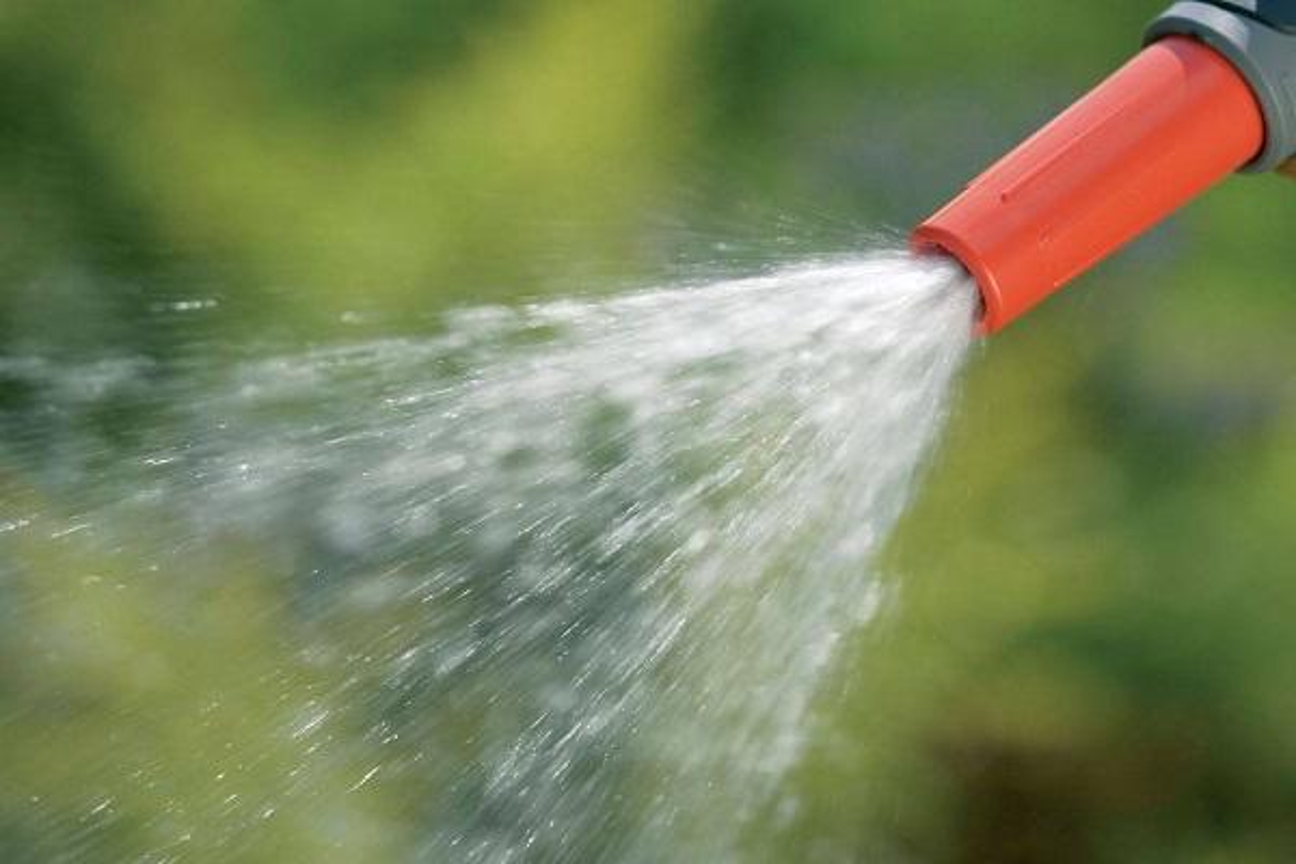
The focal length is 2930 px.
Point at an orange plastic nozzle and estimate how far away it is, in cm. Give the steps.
Position in the image: (1100, 176)
Edge pixels: (966, 266), (1238, 76)
Size in pixels = sqrt((1238 - 966)^2 + (266 - 76)^2) = 332 px
True size ≈ 6.0 cm
Distance from the camera = focal length * true size / size in pixels = 2930 * 6.0 / 332 = 53.0 cm
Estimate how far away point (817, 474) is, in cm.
68.5
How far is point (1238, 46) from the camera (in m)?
0.530
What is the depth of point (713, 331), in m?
0.680
